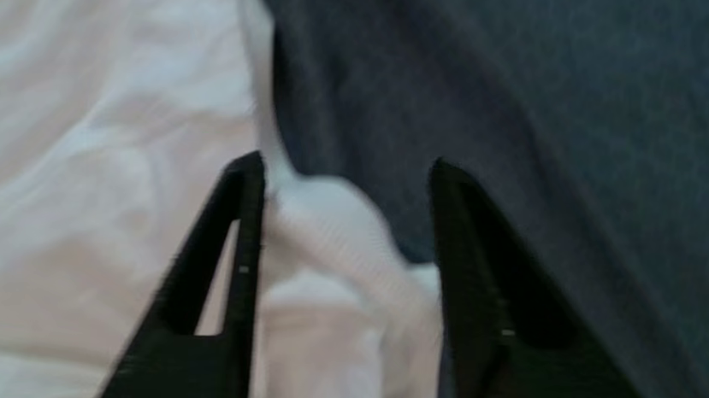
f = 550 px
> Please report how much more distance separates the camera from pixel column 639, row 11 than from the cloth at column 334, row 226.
3.8 cm
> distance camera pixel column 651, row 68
21.8 cm
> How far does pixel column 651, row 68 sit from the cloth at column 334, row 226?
13.8 cm
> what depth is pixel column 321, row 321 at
18.1 cm
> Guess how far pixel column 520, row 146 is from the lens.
22.0 cm
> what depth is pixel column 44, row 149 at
19.1 cm
